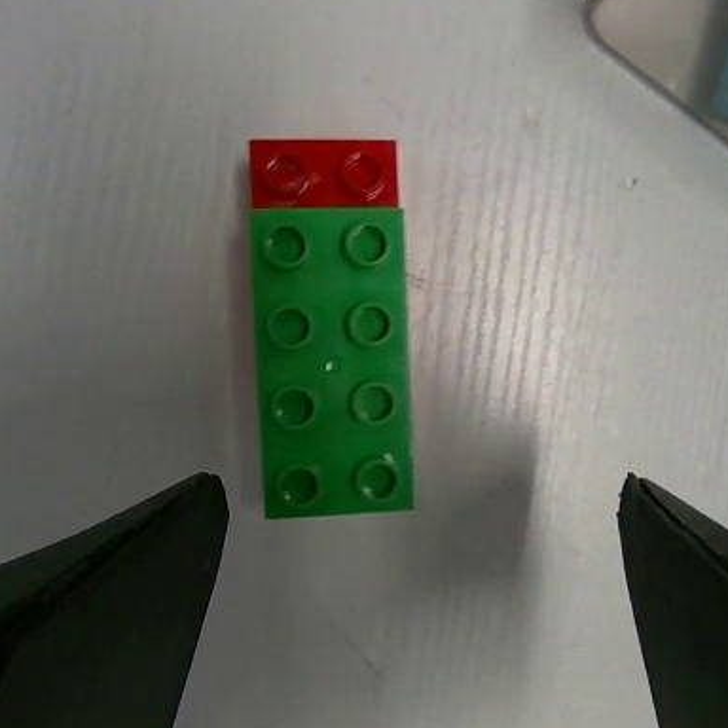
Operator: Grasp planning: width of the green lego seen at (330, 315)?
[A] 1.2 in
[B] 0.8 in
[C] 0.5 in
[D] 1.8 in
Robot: [A]
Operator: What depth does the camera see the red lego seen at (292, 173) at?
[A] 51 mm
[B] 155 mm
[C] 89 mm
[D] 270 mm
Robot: [B]
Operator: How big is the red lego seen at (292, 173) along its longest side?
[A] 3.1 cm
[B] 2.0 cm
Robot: [A]
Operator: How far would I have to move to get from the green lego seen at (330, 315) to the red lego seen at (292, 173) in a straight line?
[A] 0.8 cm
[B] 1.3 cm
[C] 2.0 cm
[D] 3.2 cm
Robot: [D]
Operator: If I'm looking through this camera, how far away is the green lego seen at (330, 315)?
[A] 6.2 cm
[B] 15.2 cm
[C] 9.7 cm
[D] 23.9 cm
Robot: [B]
